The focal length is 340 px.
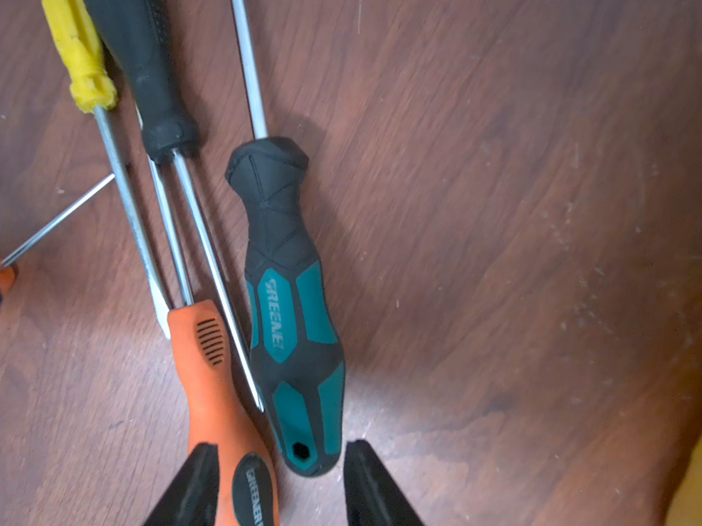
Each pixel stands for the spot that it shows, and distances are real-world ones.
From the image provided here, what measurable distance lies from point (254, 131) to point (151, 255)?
62 mm

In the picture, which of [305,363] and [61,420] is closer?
[305,363]

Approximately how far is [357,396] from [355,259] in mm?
51

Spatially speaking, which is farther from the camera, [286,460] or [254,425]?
[254,425]

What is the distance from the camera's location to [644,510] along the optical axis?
0.471 feet

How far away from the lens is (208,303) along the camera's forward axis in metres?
0.12

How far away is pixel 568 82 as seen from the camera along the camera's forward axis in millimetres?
131

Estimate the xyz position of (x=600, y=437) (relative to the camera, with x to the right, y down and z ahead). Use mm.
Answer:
(87, 59, 141)

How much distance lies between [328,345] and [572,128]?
10.7cm

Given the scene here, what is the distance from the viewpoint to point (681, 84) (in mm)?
132

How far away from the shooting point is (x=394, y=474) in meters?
0.14

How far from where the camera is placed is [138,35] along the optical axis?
0.11 m

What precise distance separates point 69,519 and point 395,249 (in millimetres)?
194

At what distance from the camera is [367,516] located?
0.274ft

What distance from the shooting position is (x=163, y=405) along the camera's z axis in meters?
0.14

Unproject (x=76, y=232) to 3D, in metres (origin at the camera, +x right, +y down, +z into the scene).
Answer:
(-0.117, -0.013, 0.126)

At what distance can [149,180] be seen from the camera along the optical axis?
4.96 inches

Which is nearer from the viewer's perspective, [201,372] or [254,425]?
[201,372]

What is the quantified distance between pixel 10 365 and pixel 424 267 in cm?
18.9

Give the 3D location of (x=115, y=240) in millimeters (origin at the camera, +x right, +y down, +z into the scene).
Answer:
(-100, -9, 127)

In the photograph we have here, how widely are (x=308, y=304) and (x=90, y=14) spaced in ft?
0.41
